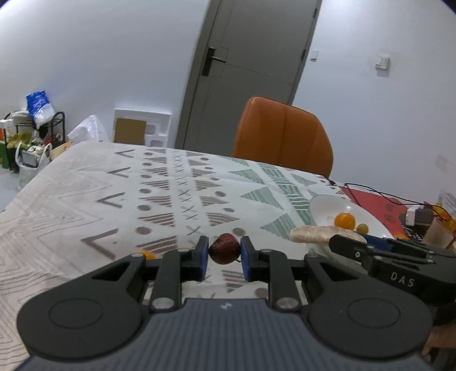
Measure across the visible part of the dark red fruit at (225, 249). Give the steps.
True span ≈ 2.0 cm
Edge pixels: (214, 261), (236, 239)
Span in pixels = sqrt((236 - 214)^2 + (261 - 239)^2) = 31 px
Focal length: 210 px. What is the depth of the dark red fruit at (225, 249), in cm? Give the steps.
Distance from the camera = focal length * true span / span in pixels = 210 * 2.0 / 31 = 13.5 cm
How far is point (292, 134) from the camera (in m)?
0.824
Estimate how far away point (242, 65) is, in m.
1.436
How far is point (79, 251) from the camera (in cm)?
18.4
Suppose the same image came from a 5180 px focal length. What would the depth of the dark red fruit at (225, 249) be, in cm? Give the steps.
Distance from the camera = focal length * true span / span in pixels = 5180 * 2.0 / 31 = 334.2 cm
